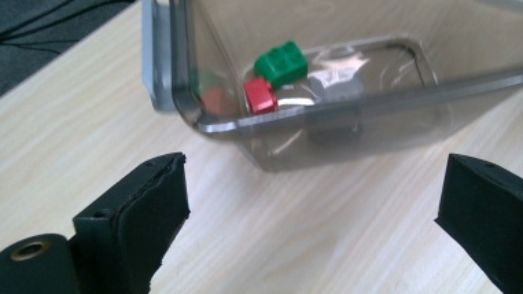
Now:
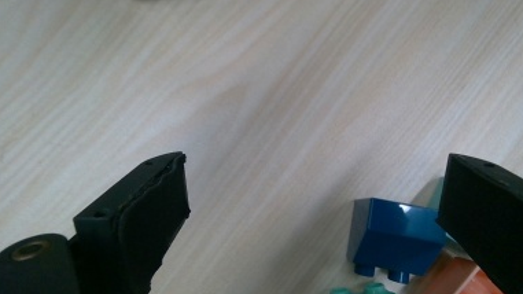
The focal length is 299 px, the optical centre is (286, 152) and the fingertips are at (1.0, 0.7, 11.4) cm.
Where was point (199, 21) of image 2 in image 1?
[305, 189]
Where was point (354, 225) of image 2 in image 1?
out of view
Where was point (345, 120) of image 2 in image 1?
[403, 267]
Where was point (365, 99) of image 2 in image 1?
[418, 252]
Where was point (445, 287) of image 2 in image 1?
out of view
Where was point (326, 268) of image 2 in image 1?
out of view
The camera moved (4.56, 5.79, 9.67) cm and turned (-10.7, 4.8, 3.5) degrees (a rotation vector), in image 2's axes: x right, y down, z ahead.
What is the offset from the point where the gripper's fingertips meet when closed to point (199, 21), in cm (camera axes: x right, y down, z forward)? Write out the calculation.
In image 1: (305, 189)
Lens distortion: small
Corrected for the turn = (305, 189) rotated by (10.7, -4.8, -3.5) degrees = (280, 132)
Shift in y = 132 - 21 = 111 px
Pixels from centre = 132 - 152 = -20 px
Depth = (focal length * move down - pixels from centre * move ahead) / shift = (299 * 5.79 - (-20) * 9.67) / 111 = (1731.21 - (-193.4)) / 111 = 1924.61 / 111 = 17.3 cm
Right of the camera = (x - centre x) * depth / focal length = (199 - 286) * 17.3 / 299 = -5.0 cm
Down from the camera = (y - centre y) * depth / focal length = (21 - 152) * 17.3 / 299 = -7.6 cm
From the fingertips = (right, down, depth) - fingertips = (-5.0, -7.6, 17.3) - (1.0, 0.7, 11.4) = (-6.0, -8.3, 5.9) cm
Is that point where the fingertips would close? no
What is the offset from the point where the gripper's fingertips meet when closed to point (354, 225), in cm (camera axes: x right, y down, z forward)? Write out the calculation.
In image 1: out of view, so can't triangulate
Depth: about 14.1 cm
Right of the camera = (x - centre x) * depth / focal length = (354 - 286) * 14.1 / 299 = 3.2 cm
Down from the camera = (y - centre y) * depth / focal length = (225 - 152) * 14.1 / 299 = 3.4 cm
From the fingertips = (right, down, depth) - fingertips = (3.2, 3.4, 14.1) - (1.0, 0.7, 11.4) = (2.2, 2.7, 2.7) cm
Is that point where the fingertips would close? no
